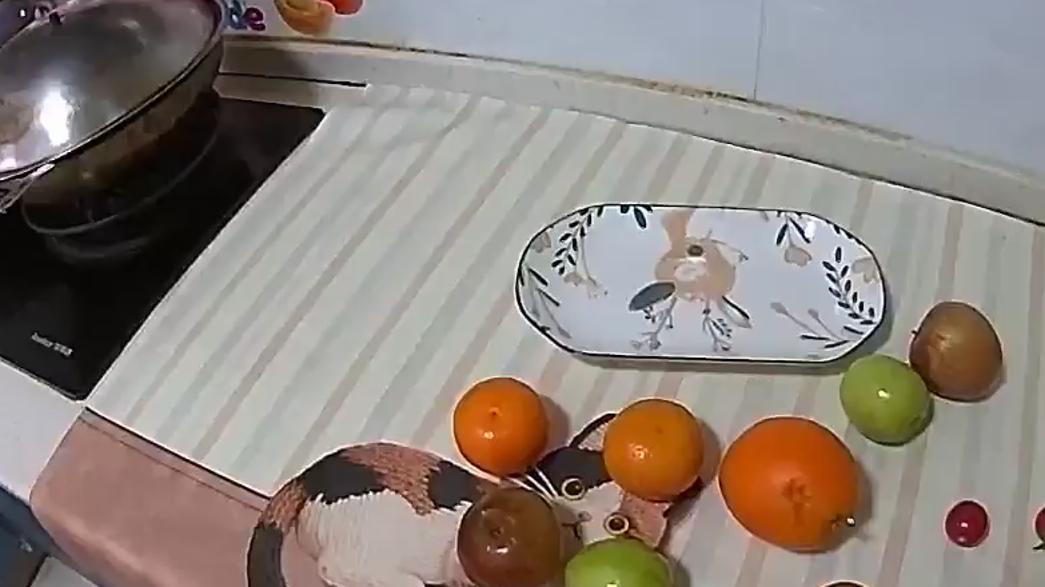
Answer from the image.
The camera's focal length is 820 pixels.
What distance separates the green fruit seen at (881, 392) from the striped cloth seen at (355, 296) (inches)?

16.3 in

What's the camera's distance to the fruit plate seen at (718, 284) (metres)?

0.627 m

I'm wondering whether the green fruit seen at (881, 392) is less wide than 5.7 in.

yes

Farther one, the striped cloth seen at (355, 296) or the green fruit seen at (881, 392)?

the striped cloth

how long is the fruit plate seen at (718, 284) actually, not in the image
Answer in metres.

0.281 m

